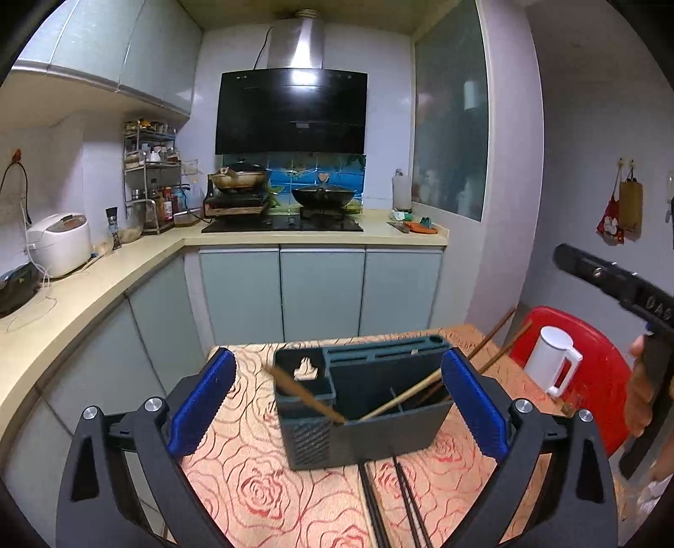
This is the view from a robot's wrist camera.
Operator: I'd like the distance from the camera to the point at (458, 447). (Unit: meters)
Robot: Somewhere near 0.303 meters.
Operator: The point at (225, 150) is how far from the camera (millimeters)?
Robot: 1221 millimeters from the camera.
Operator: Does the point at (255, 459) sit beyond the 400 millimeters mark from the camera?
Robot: No.
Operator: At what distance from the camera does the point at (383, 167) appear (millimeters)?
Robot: Maybe 1489 millimeters.
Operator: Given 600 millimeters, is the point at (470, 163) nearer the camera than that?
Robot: No.
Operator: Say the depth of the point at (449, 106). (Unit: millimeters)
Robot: Looks like 969 millimeters.
